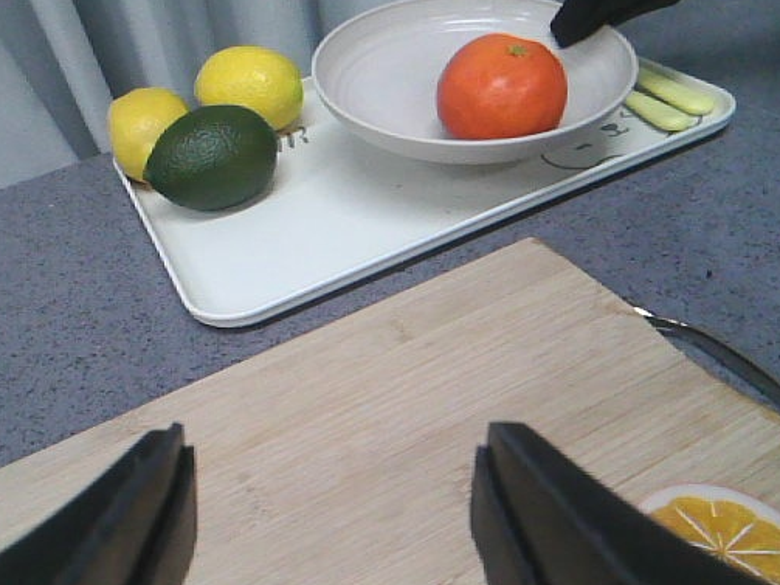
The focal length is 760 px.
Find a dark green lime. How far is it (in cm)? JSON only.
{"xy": [213, 160], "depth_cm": 46.5}
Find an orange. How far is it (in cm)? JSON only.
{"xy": [503, 86], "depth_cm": 42.6}
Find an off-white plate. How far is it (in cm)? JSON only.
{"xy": [379, 65], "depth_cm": 52.9}
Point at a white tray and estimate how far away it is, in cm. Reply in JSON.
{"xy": [351, 210], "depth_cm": 48.1}
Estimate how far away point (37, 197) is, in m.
0.566
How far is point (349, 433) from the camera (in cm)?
32.5
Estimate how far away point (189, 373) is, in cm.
39.1
